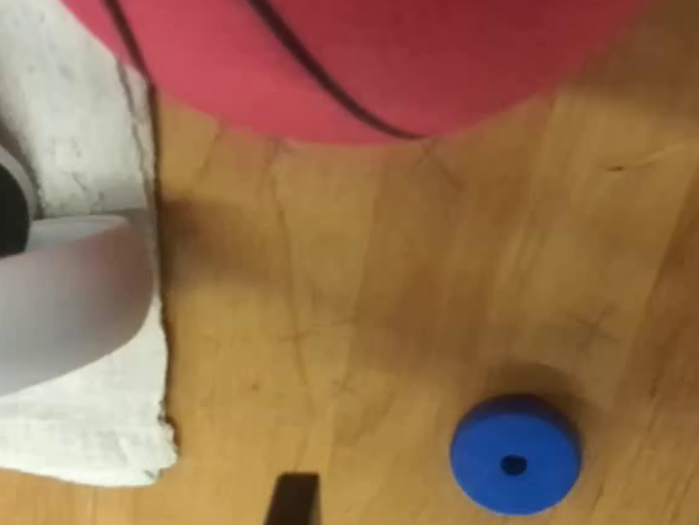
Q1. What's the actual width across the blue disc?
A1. 3.7cm.

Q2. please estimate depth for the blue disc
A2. 25.6cm.

